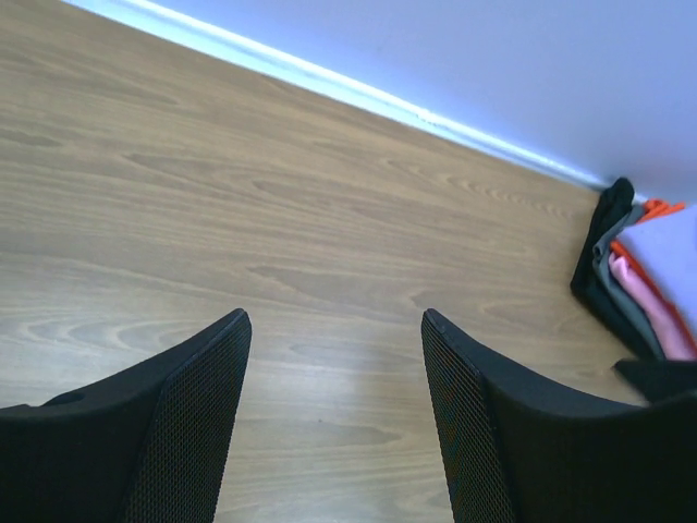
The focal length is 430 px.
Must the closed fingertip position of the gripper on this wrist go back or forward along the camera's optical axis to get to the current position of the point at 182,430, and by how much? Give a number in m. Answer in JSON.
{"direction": "back", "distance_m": 0.057}

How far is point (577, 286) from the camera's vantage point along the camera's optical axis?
612 mm

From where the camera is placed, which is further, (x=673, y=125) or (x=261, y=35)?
(x=673, y=125)

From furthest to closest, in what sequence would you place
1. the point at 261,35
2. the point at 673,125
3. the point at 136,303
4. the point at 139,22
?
the point at 673,125 > the point at 261,35 > the point at 139,22 > the point at 136,303

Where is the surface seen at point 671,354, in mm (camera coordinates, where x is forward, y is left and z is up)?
(592, -449, -123)

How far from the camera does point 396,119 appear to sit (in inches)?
22.03

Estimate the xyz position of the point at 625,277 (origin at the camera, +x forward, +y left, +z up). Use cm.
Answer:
(58.4, -37.9, -1.5)

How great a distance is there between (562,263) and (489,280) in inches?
5.94

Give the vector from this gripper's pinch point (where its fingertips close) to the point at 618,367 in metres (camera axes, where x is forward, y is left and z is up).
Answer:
(0.182, -0.216, -0.060)

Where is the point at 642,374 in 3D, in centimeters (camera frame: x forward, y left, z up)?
(31.7, -21.9, -8.1)

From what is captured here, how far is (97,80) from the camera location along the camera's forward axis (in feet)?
1.335

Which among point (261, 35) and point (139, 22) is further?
point (261, 35)

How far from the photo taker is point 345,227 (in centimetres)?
48.4

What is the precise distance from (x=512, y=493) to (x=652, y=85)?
0.615 meters

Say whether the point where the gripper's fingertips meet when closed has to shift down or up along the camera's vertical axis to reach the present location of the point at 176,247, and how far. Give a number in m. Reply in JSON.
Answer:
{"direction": "up", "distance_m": 0.036}

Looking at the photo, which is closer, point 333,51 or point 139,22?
point 139,22

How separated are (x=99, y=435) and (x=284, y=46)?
51.7cm

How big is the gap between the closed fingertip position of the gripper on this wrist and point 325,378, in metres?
0.295

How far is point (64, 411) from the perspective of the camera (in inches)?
2.57

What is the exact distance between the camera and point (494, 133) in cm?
62.2

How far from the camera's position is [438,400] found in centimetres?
12.7

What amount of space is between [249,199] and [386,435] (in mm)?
282

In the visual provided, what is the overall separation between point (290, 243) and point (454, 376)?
359 mm

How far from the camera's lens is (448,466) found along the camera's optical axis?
116 mm

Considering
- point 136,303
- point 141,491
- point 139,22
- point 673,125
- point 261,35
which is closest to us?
point 141,491

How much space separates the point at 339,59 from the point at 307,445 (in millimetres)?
431

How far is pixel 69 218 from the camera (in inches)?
14.45
